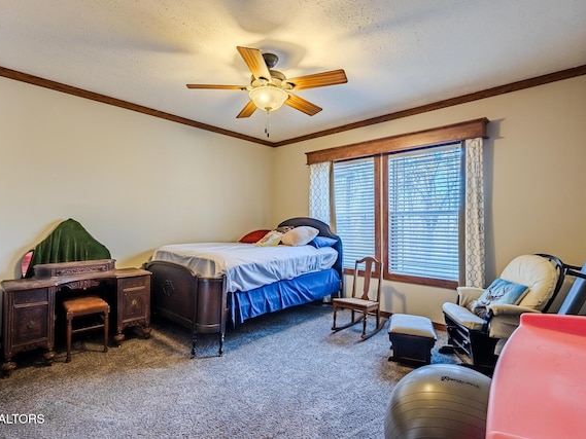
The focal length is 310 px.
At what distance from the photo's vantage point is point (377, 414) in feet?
6.71

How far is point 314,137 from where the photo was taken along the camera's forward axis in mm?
5092

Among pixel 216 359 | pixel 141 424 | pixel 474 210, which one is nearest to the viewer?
pixel 141 424

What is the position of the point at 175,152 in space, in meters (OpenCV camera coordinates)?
(-1.63, -0.93, 4.25)

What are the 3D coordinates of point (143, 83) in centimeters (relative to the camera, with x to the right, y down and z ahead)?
(-158, -144, 322)

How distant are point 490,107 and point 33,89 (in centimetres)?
480

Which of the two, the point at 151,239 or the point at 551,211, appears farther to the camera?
the point at 151,239

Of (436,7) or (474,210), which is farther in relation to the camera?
(474,210)

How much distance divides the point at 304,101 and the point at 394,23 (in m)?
1.00

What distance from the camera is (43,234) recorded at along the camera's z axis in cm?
310

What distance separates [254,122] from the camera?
451cm

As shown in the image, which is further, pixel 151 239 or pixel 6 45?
pixel 151 239

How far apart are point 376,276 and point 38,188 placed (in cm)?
409

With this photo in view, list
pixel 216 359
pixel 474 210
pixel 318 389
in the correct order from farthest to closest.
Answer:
pixel 474 210, pixel 216 359, pixel 318 389

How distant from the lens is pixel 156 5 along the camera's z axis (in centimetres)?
205

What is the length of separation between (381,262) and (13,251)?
4016mm

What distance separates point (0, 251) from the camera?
2.84 m

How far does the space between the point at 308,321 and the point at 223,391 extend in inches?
73.5

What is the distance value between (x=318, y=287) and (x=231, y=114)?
2.62 metres

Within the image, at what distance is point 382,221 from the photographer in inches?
169

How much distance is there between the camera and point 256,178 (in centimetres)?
544

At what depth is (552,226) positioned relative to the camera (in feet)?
10.2

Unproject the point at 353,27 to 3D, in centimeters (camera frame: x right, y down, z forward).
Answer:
(45, -144, 234)
